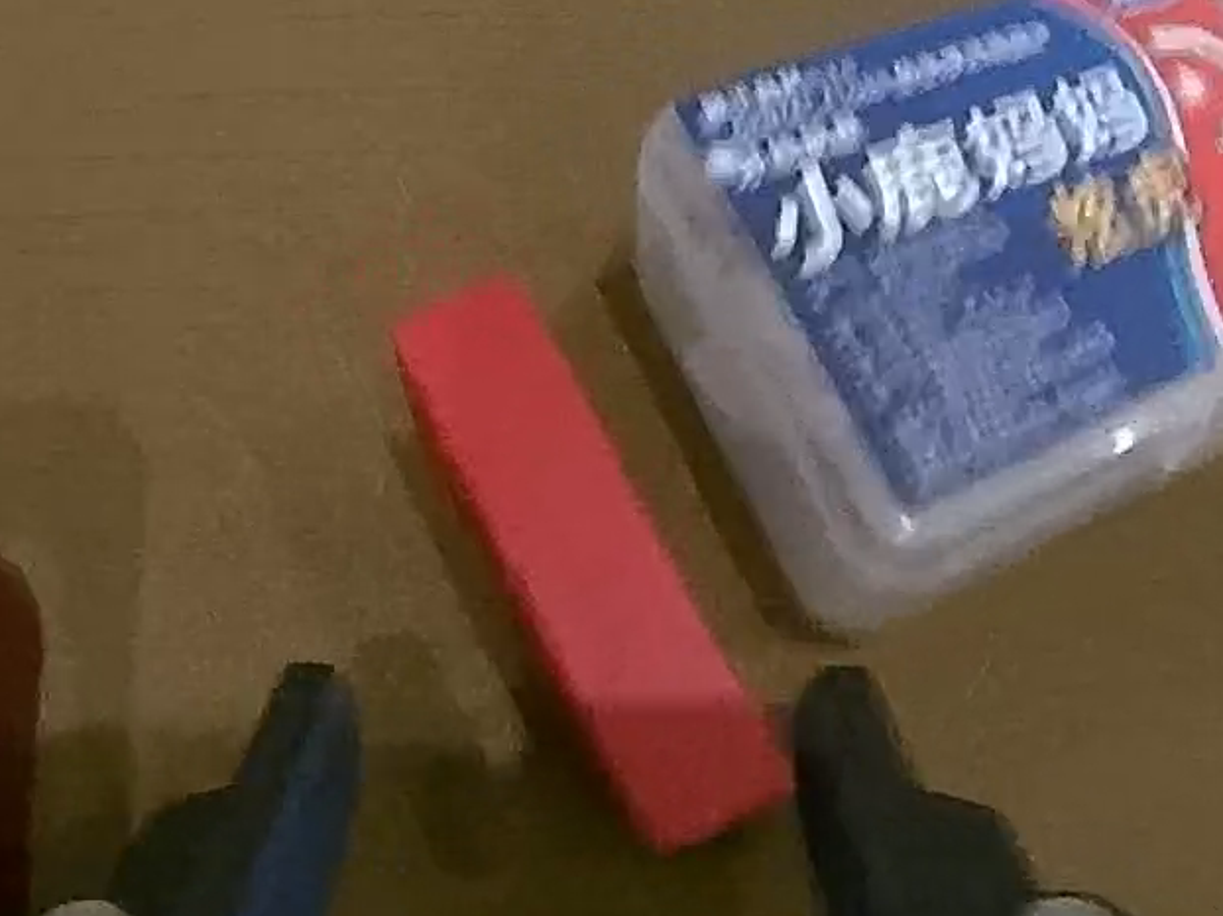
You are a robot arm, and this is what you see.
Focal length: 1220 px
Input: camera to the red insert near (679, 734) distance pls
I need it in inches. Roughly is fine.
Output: 5 inches
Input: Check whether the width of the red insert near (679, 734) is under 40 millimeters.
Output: Yes
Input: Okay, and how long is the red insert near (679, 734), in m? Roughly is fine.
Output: 0.07 meters
